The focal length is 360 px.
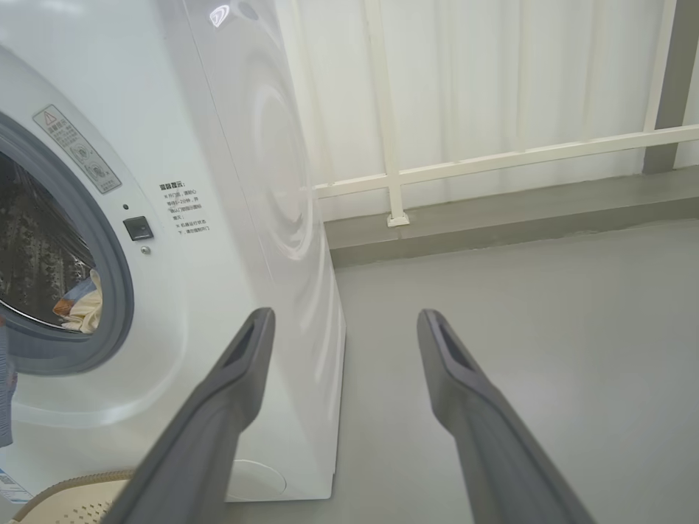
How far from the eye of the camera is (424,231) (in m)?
1.212

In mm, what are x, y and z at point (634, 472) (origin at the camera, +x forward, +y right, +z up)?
(498, 408, -301)

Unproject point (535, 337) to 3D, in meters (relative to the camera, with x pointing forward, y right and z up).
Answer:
(0.784, 0.399, -0.164)

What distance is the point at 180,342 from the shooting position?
0.388 m

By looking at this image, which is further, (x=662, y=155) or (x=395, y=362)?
(x=662, y=155)

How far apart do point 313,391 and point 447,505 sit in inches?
10.12

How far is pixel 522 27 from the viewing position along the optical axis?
1114 mm

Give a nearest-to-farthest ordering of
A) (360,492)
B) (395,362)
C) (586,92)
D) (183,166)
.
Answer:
1. (183,166)
2. (360,492)
3. (395,362)
4. (586,92)

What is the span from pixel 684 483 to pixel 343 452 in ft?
1.617

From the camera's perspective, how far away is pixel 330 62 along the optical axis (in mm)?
1183

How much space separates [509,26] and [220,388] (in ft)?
4.443

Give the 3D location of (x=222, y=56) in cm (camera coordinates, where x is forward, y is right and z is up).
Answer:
(35.5, -12.3, 19.8)

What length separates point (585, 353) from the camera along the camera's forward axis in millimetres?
718

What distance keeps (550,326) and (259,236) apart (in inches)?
27.76

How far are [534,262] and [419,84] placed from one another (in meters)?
0.661

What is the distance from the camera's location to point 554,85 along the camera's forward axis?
1.164 meters

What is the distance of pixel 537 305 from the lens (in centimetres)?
88.1

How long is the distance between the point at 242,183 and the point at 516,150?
3.728 ft

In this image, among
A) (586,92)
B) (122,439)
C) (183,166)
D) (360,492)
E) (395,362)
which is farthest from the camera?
(586,92)

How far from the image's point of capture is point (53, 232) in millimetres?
719

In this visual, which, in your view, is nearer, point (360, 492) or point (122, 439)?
point (122, 439)

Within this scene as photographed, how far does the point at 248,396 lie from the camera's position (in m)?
0.082
